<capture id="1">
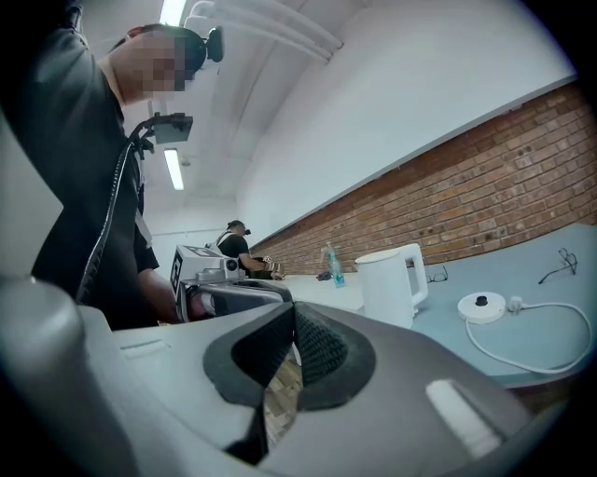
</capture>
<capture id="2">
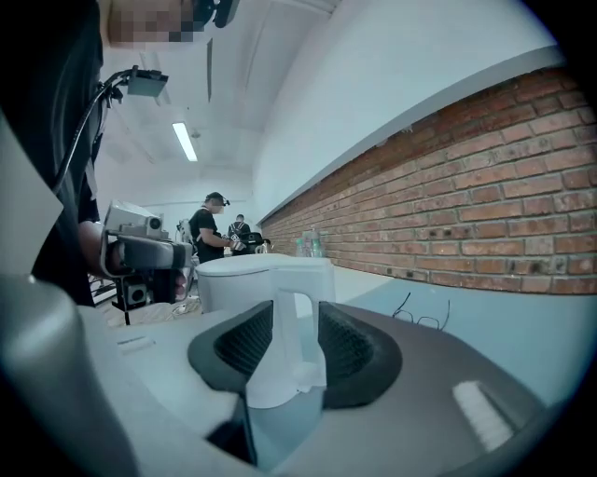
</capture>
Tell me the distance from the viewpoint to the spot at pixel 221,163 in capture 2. 330.7 cm
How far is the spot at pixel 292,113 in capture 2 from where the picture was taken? 118.5 cm
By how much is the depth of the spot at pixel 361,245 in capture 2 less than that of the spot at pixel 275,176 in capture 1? 112.6 cm
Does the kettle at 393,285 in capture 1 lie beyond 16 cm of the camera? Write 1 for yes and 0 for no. 1
